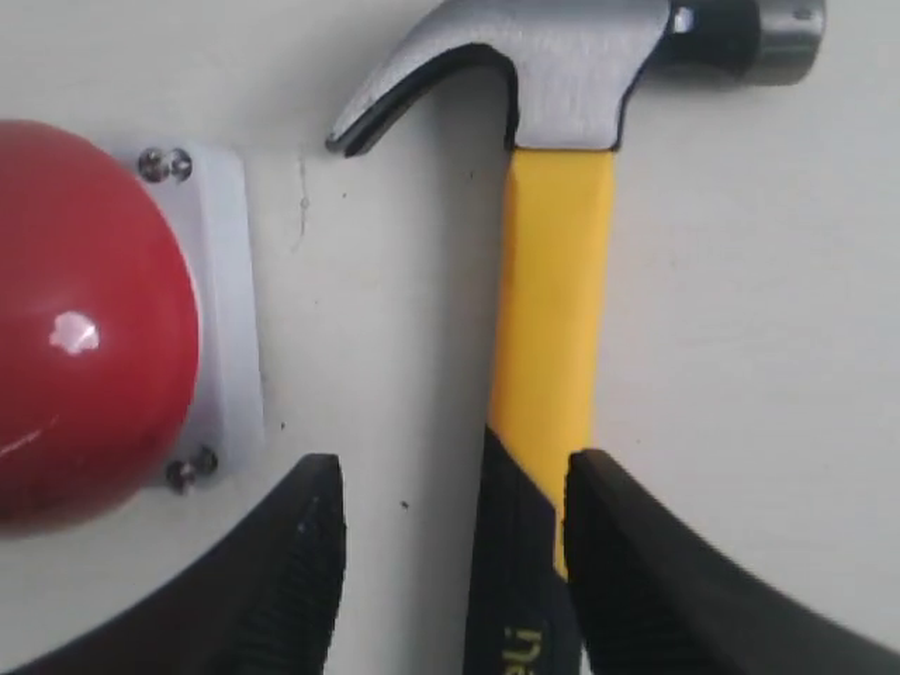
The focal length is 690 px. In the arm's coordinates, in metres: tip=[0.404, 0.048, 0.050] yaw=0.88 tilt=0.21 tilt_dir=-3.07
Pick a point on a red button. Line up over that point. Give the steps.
Red button: pixel (99, 308)
Going straight down, the gripper lands at: (482, 402)
Error right in the picture ~ -0.081 m
Error up in the picture ~ 0.026 m
Picture right, in the arm's axes = (cos(yaw), sin(yaw)) = (cos(0.88), sin(0.88)) = (0.637, 0.771)
Picture up, in the arm's axes = (-sin(yaw), cos(yaw)) = (-0.771, 0.637)
Move = error right * picture right + error up * picture up = -0.081 * (0.637, 0.771) + 0.026 * (-0.771, 0.637) = (-0.072, -0.046) m
Target = tip + move = (0.404, 0.048) + (-0.072, -0.046) = (0.332, 0.002) m
Distance to move = sqrt((-0.072)**2 + (-0.046)**2) = 0.085 m
Already lined up (within 0.02 m)? 0.085 >= 0.02, so no
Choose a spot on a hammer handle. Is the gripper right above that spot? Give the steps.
Hammer handle: pixel (521, 626)
Going straight down, the gripper lands at: (482, 402)
Error right in the picture ~ 0.011 m
Error up in the picture ~ -0.052 m
Picture right, in the arm's axes = (cos(yaw), sin(yaw)) = (cos(0.88), sin(0.88)) = (0.637, 0.771)
Picture up, in the arm's axes = (-sin(yaw), cos(yaw)) = (-0.771, 0.637)
Move = error right * picture right + error up * picture up = 0.011 * (0.637, 0.771) + (-0.052) * (-0.771, 0.637) = (0.047, -0.025) m
Target = tip + move = (0.404, 0.048) + (0.047, -0.025) = (0.451, 0.023) m
Distance to move = sqrt(0.047**2 + (-0.025)**2) = 0.053 m
Lined up (within 0.02 m)? 0.053 >= 0.02, so no
